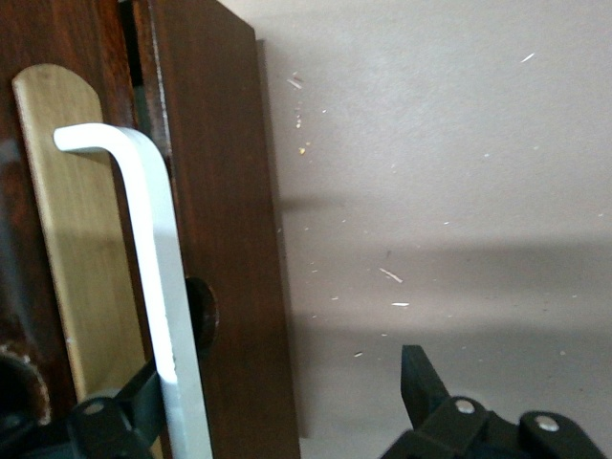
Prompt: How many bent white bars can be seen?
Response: There is one bent white bar.

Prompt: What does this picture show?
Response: A close view of dark brown wooden pieces with a pale wood strip and a bent white bar, beside a light grey surface scattered with small chips, with black gripper parts at the bottom edge.

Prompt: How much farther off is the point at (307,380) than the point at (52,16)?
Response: about 0.157 m

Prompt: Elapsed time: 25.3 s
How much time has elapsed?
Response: The elapsed time is 25.3 s.

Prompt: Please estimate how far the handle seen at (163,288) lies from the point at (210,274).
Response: about 0.057 m

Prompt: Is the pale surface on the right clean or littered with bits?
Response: Littered with small bits

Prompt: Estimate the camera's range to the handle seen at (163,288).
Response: about 0.122 m

